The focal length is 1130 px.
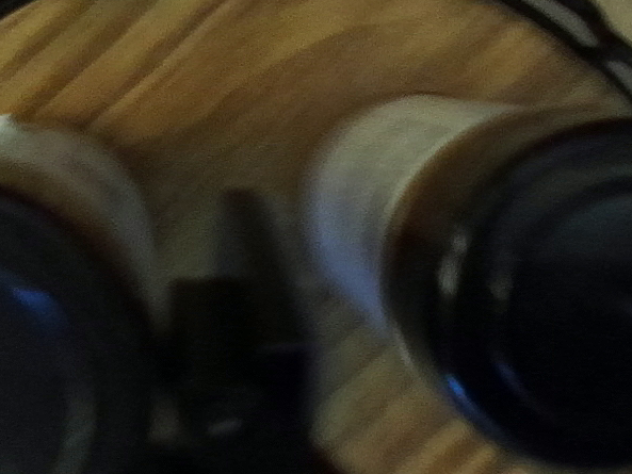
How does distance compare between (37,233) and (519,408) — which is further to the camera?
(519,408)

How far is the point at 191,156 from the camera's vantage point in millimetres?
259

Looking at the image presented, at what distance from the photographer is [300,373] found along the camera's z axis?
0.119 m

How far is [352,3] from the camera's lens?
265 millimetres

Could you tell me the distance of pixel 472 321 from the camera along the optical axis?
14.5 centimetres

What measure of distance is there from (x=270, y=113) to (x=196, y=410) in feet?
0.505

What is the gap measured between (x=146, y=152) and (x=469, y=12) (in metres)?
0.080

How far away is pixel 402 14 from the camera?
0.268 metres

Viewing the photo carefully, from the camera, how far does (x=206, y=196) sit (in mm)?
261

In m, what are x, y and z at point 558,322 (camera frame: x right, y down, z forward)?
(0.028, 0.010, 0.146)

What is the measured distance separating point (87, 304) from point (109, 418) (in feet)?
0.045

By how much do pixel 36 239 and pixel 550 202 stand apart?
0.062 metres

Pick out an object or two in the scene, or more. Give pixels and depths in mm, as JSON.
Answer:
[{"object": "black-capped spice jar", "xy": [620, 293], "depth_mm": 146}]

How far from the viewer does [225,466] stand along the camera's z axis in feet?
0.349

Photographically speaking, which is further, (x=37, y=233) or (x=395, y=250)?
(x=395, y=250)

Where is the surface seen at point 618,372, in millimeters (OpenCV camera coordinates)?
(35, 16, 147)

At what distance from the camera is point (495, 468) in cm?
28.2
